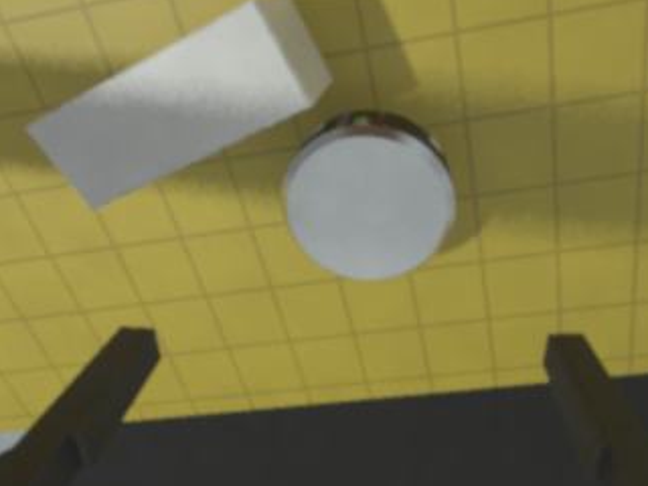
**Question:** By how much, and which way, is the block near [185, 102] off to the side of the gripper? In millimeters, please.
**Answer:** 72 millimeters to the left

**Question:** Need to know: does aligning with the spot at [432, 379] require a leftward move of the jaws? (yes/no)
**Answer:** no

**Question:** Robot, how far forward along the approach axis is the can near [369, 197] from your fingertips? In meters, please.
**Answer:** 0.105 meters

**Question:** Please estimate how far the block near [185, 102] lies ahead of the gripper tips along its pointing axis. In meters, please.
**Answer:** 0.089 meters

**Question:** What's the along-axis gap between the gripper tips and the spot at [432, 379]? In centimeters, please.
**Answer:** 14.2 centimeters

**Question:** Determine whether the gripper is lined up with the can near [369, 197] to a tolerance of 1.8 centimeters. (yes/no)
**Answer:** yes

